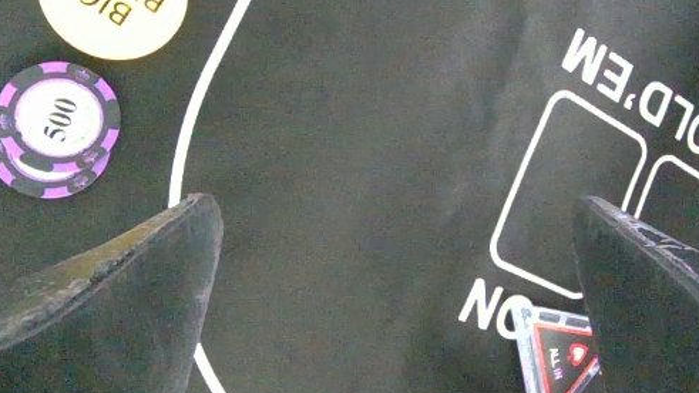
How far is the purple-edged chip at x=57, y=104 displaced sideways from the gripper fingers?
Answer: 119 millimetres left
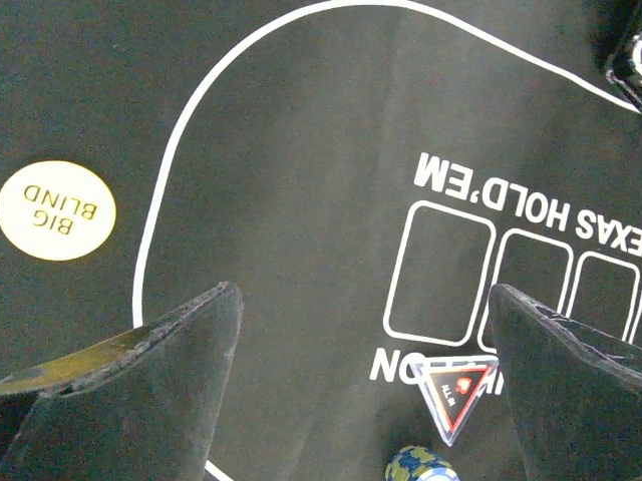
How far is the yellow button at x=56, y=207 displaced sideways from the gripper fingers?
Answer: 157 millimetres left
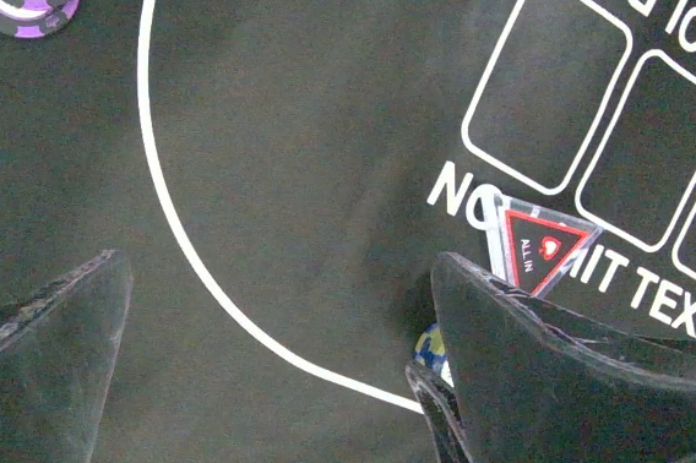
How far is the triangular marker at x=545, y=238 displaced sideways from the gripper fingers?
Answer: 132 millimetres right
